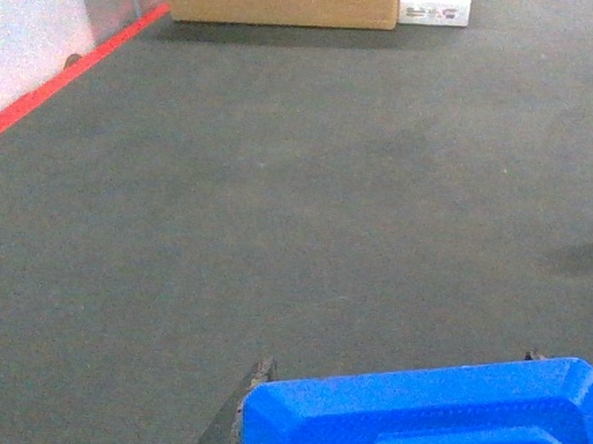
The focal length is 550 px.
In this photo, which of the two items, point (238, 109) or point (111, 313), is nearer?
point (111, 313)

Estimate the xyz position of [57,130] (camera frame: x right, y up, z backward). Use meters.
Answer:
(-0.312, 0.119, -0.765)

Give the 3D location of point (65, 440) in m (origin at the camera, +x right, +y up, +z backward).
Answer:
(-0.149, -0.143, -0.362)

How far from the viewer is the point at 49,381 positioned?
1.330ft

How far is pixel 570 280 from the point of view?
1.468 ft

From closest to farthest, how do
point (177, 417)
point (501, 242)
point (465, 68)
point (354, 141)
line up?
point (177, 417)
point (501, 242)
point (354, 141)
point (465, 68)

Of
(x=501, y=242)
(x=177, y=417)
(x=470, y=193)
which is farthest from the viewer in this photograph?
(x=470, y=193)

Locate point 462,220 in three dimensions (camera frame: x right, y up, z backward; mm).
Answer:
(165, 1, -532)

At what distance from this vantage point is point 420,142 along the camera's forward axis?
26.78 inches

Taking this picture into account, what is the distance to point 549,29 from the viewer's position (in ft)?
3.44

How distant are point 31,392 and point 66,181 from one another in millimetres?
309

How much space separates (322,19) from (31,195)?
0.67m

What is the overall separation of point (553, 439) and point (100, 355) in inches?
16.15

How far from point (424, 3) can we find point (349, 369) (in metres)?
0.89

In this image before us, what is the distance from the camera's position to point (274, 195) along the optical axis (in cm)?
59.4

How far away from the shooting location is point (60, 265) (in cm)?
51.9

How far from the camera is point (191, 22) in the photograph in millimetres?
1150

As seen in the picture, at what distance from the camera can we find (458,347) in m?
0.40

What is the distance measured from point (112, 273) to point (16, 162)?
0.924ft

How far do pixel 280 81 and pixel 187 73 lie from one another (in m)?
0.16

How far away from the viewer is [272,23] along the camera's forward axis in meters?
1.11

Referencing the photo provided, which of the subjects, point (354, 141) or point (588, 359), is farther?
point (354, 141)

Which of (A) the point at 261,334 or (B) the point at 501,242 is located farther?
(B) the point at 501,242
